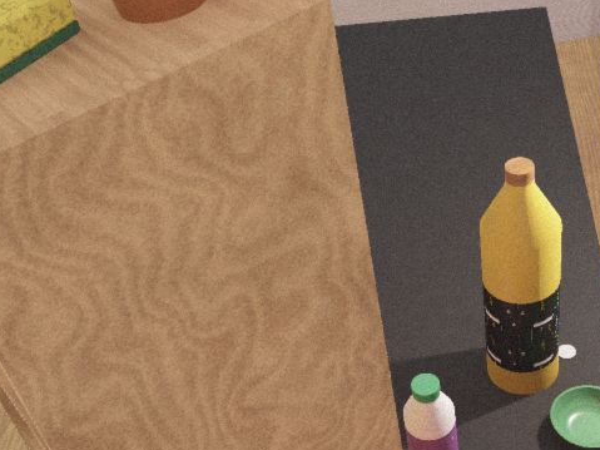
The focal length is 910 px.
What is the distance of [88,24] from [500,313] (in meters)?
0.657

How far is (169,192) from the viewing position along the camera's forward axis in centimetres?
45.7

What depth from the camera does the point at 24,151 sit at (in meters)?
0.403

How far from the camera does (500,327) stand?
1025 mm

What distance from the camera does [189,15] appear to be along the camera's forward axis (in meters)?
0.473

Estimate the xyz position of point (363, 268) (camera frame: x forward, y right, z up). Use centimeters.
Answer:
(57.2, 4.1, -2.8)

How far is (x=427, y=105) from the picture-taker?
63.56 inches

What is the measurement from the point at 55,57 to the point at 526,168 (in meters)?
0.577

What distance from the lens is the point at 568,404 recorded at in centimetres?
104.1

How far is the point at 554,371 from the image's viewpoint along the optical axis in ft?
3.535

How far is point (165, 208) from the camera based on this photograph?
0.460 m

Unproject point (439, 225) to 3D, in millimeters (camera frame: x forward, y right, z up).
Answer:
(1355, 210, 0)
